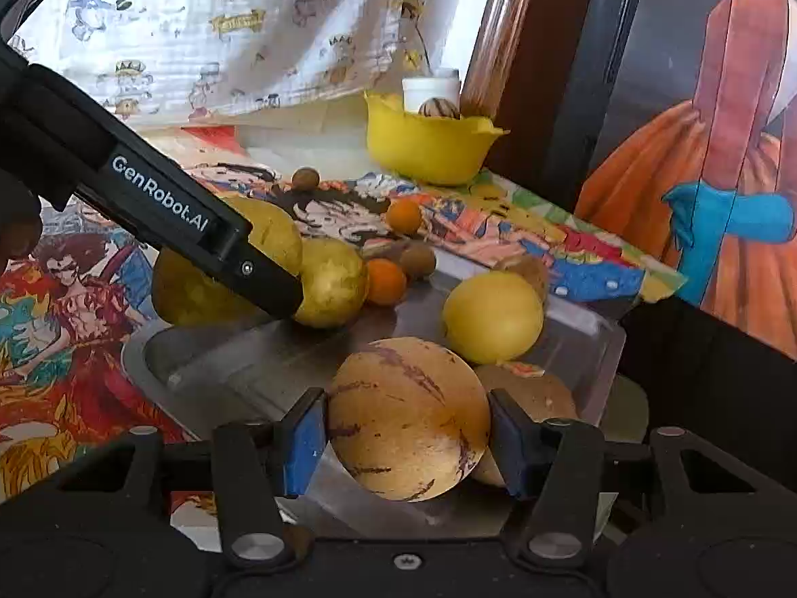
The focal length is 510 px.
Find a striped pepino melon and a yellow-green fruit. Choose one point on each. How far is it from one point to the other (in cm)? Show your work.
Striped pepino melon: pixel (407, 411), depth ≈ 12.7 cm
Yellow-green fruit: pixel (494, 317), depth ≈ 27.8 cm
Offset in the image plane ≈ 5.0 cm
Depth offset = 27.8 − 12.7 = 15.1 cm
Straight-line distance = √(offset in the image plane² + depth offset²) = √(5.0² + 15.1²) = 15.9 cm
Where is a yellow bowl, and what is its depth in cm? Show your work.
Pixel: (422, 148)
Edge pixels: (368, 128), (485, 157)
Apparent size = √((485 − 368)² + (157 − 128)²) = 121 px
True size ≈ 16.9 cm
Distance from the camera = focal length × true size / apparent size = 510 × 16.9 / 121 = 71.2 cm
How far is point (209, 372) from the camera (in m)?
0.23
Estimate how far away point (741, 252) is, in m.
0.76
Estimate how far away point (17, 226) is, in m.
0.13
